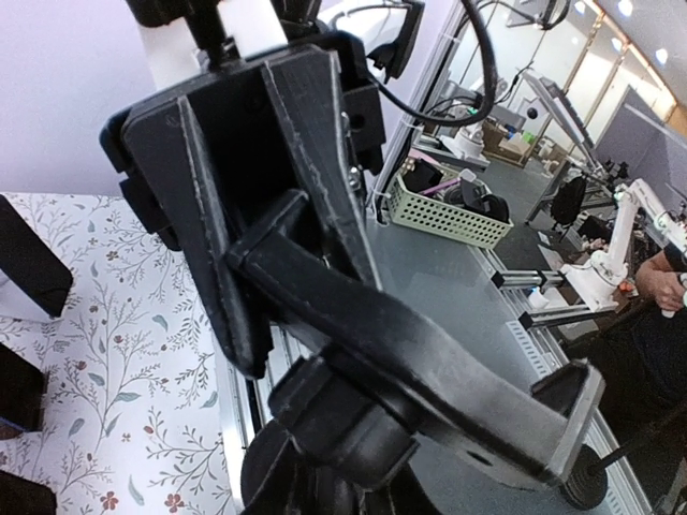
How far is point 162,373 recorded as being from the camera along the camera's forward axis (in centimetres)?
35.7

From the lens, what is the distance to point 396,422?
0.05 meters

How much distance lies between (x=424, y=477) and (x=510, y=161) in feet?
16.56

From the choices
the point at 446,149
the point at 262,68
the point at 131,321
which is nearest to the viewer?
the point at 262,68

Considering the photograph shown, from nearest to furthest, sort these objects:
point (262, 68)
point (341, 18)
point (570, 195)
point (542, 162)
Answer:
1. point (262, 68)
2. point (341, 18)
3. point (570, 195)
4. point (542, 162)

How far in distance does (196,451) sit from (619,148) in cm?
419.3

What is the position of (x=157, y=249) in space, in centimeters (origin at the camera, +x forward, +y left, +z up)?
(49.1, 26.7, 0.4)

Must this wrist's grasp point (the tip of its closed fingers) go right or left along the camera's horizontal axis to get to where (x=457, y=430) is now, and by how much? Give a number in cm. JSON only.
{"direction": "right", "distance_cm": 1.7}

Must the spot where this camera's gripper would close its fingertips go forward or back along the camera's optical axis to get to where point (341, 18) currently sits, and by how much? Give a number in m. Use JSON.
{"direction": "forward", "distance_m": 0.199}

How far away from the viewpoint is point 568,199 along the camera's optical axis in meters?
2.68

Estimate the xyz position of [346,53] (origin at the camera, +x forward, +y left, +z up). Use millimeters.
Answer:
(118, -2, 72)

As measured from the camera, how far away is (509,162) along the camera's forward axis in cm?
465.3

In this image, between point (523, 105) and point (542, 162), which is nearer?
point (523, 105)

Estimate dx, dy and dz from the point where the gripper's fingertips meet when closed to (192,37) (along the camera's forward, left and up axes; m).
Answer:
(0.001, 0.046, 0.119)

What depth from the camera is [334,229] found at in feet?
0.24

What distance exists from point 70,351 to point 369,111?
407 mm

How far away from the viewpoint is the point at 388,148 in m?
0.70

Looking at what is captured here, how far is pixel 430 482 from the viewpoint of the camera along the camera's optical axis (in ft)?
1.17

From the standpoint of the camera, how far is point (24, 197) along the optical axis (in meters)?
0.46

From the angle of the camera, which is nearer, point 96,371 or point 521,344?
point 96,371

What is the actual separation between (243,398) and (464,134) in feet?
3.77

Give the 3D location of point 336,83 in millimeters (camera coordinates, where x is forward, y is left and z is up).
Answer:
(91, 1, 45)

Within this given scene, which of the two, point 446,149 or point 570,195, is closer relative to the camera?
point 446,149

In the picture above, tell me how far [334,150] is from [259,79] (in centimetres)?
3.9

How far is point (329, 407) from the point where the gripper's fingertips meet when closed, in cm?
4.9

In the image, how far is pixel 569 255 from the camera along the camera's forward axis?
2855 mm

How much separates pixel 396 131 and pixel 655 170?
142.58 inches
